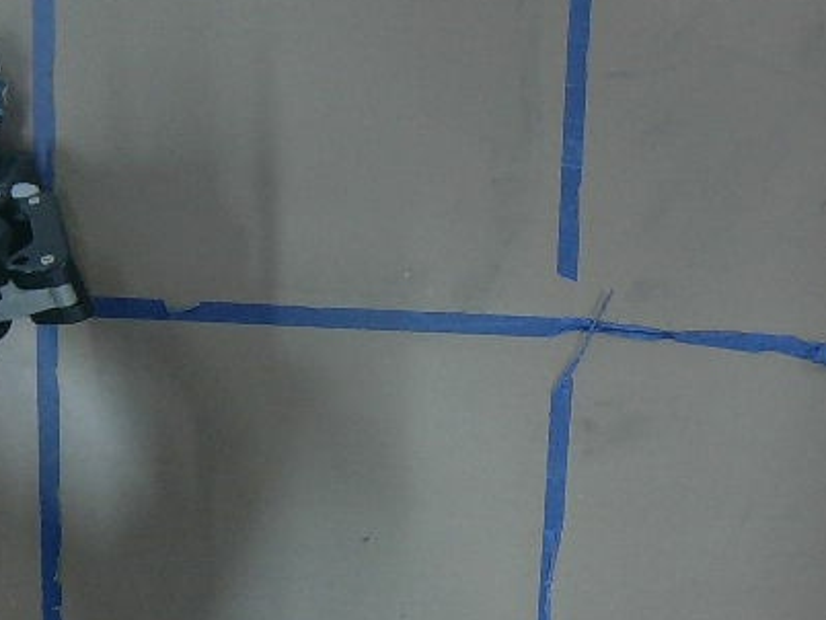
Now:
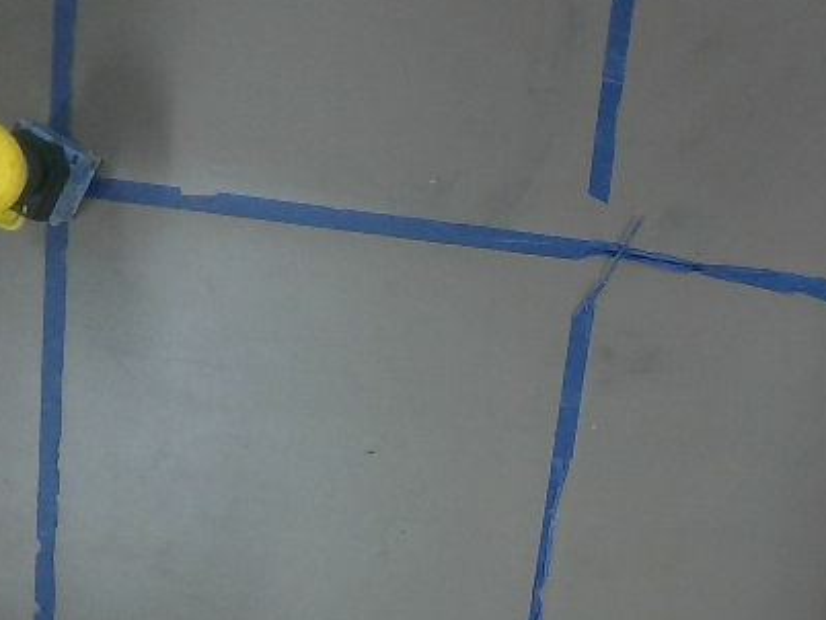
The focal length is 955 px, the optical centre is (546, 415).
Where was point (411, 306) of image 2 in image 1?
[395, 395]
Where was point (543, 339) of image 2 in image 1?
[526, 416]
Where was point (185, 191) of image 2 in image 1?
[170, 304]
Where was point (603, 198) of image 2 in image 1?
[571, 276]
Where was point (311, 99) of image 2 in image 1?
[285, 205]
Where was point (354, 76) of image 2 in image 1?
[324, 181]
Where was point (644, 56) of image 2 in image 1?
[600, 140]
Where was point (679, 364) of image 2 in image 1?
[659, 429]
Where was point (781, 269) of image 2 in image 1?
[750, 330]
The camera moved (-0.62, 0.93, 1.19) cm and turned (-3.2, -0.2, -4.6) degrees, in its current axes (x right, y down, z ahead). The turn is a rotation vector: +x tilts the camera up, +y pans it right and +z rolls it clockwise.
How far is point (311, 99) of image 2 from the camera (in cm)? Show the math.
Match in image 1: (285, 205)
Lens distortion: small
Without the rotation = (285, 205) rotated by (3.2, 0.2, 4.6) degrees = (305, 128)
Disparity in y = 128 - 99 = 29 px
Pixels from centre = 128 - 415 = -287 px
Depth = (focal length * move down - pixels from centre * move ahead) / disparity = (955 * 0.93 - (-287) * 1.19) / 29 = (888.15 - (-341.53)) / 29 = 1229.68 / 29 = 42.4 cm
